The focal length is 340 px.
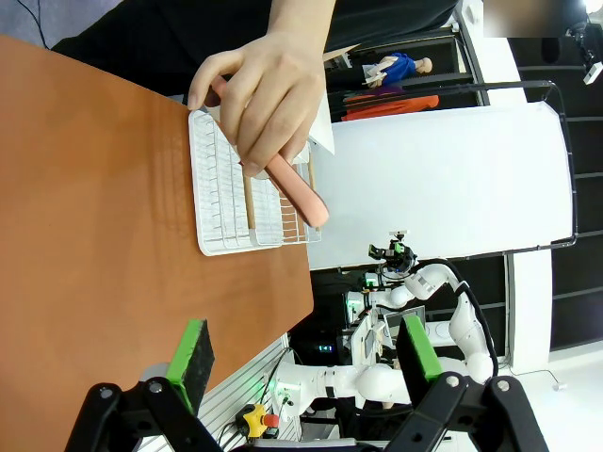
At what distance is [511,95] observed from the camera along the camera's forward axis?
2.941m

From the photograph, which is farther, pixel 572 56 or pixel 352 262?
pixel 572 56

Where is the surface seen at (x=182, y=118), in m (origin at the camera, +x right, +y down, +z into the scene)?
(-0.243, -0.233, 0.649)

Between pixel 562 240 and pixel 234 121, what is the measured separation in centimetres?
225.7

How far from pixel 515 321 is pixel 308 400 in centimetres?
312.8

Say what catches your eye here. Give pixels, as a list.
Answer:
- pink handle (300, 197)

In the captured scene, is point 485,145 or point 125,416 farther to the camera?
point 485,145

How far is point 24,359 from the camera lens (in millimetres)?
286

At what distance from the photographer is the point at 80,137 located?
411 millimetres

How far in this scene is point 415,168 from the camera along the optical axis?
1812 mm

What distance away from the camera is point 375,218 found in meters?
1.883

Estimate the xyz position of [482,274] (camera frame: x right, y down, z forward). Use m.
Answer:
(2.030, 0.478, 3.418)

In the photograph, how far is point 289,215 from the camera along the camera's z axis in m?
1.147

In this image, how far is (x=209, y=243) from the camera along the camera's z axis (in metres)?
0.693

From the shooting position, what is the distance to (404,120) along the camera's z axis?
181.2 centimetres

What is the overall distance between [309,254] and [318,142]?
0.729 metres

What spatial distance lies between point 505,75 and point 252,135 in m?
4.096

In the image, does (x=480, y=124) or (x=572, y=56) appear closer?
(x=480, y=124)
